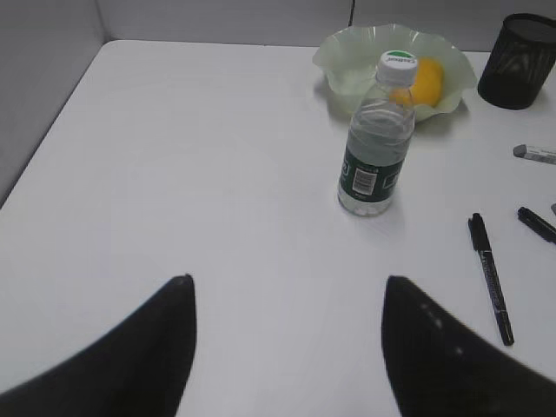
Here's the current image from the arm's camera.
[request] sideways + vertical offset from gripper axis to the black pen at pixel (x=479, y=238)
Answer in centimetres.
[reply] 19.9 centimetres to the right / 12.5 centimetres down
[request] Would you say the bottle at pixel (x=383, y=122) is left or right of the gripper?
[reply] right
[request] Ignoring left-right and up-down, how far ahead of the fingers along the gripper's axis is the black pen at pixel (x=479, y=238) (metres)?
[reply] 0.289 metres
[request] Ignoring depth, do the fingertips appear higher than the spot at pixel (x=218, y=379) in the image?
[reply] yes
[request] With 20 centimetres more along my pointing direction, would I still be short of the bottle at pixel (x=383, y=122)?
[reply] yes
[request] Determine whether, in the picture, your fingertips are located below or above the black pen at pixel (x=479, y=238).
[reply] below
